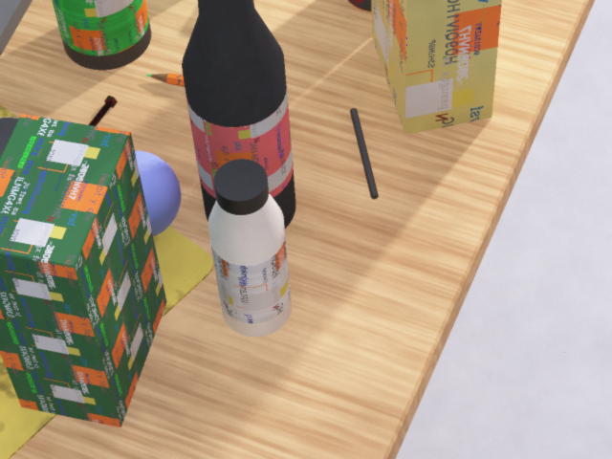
- Say the depth of the surface at [413, 117].
Options: 175.0 cm | 100.2 cm | 57.3 cm
- 100.2 cm
- Give the 3D distance separating the surface at [413, 117] and the bottle @ [249, 251].
Options: 7.4 cm | 12.2 cm | 20.2 cm | 33.2 cm
- 20.2 cm
- Checking: how far is the box @ [76, 269] from my camera right now?
Options: 75.9 cm | 141.6 cm
- 75.9 cm
- What distance separates the bottle @ [249, 251] from the camera?
Options: 176.3 cm | 85.3 cm
- 85.3 cm
- depth from camera for the bolt @ [103, 110]
Options: 103.3 cm | 49.4 cm
- 103.3 cm
